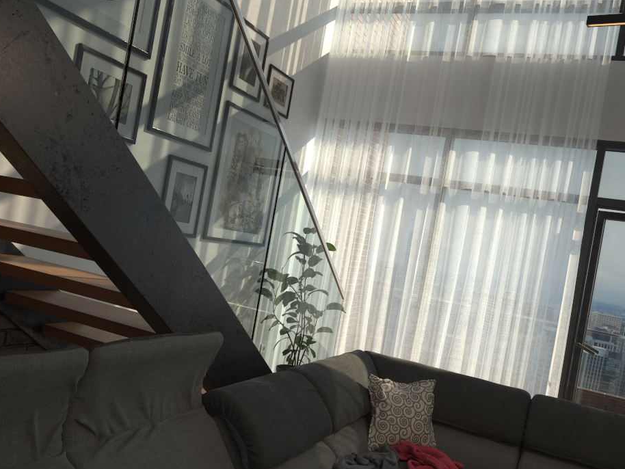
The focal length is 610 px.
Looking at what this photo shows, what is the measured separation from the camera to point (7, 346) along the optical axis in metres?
2.95

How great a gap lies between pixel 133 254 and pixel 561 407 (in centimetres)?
232

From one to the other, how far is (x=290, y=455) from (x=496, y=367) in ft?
9.71

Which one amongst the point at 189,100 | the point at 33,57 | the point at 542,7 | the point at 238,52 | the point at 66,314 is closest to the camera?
the point at 33,57

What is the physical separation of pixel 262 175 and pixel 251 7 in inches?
89.1

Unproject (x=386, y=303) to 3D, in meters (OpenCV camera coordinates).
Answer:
(0.63, 0.59, 5.20)

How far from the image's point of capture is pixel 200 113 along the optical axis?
215 centimetres

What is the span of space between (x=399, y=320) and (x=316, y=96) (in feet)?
7.07

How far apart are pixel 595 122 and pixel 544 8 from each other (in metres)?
1.01

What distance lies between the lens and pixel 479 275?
476cm

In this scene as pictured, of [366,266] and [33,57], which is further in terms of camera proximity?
[366,266]

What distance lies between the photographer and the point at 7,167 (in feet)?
9.17

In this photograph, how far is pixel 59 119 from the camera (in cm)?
156

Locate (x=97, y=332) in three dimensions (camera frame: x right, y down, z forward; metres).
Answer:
(-1.11, 0.51, 3.12)

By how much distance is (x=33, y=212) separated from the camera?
9.71ft

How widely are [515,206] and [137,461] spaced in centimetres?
372

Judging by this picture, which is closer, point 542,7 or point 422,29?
point 542,7

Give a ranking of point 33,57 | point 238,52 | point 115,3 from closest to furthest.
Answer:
point 33,57
point 115,3
point 238,52

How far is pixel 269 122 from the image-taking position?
2.59 m

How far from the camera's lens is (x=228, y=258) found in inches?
97.0

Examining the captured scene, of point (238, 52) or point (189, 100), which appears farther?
point (238, 52)

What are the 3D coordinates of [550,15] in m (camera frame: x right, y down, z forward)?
(1.83, -1.69, 4.70)

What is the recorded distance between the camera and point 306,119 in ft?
17.7
